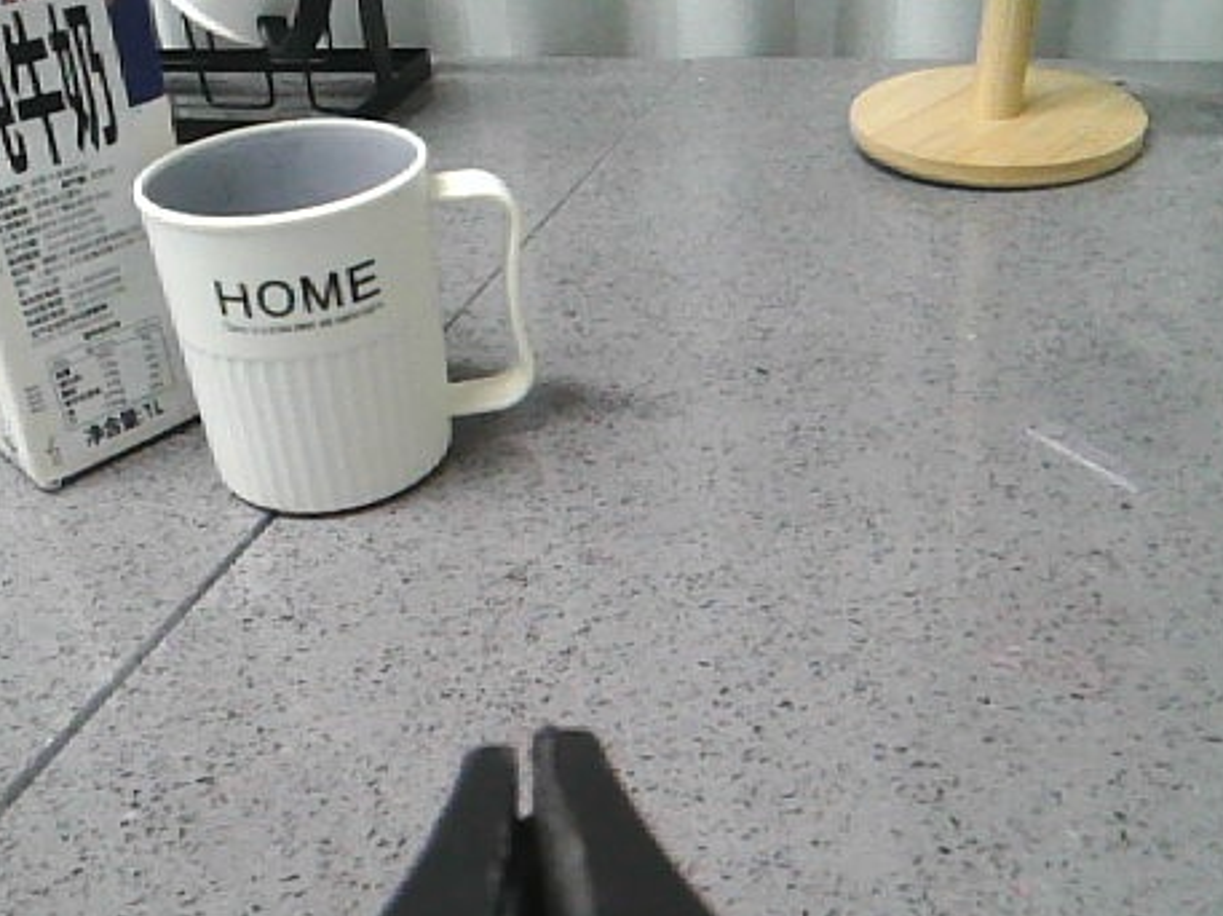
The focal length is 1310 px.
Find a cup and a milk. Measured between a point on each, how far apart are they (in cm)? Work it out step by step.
Cup: at (319, 312), depth ≈ 35.7 cm
Milk: at (6, 191), depth ≈ 37.4 cm
Difference in the image plane ≈ 9.8 cm
Depth difference = 37.4 − 35.7 = 1.7 cm
Straight-line distance = √(difference in the image plane² + depth difference²) = √(9.8² + 1.7²) = 9.9 cm
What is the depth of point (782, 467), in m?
0.395
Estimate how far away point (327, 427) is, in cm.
37.7
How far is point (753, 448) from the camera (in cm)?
40.5
